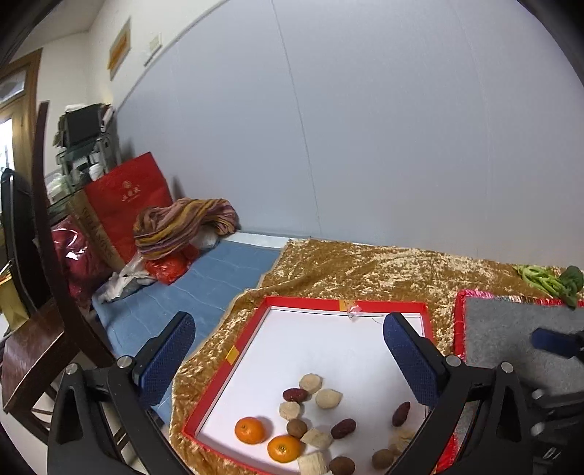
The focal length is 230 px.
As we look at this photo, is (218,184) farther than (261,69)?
Yes

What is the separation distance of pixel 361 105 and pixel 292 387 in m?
0.475

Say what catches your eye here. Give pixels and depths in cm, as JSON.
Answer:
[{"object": "red-rimmed white tray", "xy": [423, 305], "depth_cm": 27.8}, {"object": "gold cloth", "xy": [365, 266], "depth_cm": 41.0}]

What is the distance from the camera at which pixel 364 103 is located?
1.133 feet

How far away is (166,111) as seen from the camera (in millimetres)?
619

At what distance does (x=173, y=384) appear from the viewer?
23.7 cm

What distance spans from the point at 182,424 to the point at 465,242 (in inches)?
22.27

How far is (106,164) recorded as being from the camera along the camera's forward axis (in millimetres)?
710

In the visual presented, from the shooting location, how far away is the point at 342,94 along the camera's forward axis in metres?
0.357

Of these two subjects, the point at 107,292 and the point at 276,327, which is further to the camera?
the point at 107,292

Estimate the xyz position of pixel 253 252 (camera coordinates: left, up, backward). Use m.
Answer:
(0.090, -0.010, -0.566)

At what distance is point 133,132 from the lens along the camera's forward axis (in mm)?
801

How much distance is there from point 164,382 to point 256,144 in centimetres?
54.8

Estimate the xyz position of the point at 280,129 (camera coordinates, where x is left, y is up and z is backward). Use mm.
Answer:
(20, 271, -466)

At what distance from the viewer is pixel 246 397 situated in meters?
0.233

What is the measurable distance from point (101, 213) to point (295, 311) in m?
0.612

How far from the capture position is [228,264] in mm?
541

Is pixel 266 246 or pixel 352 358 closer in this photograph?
pixel 352 358
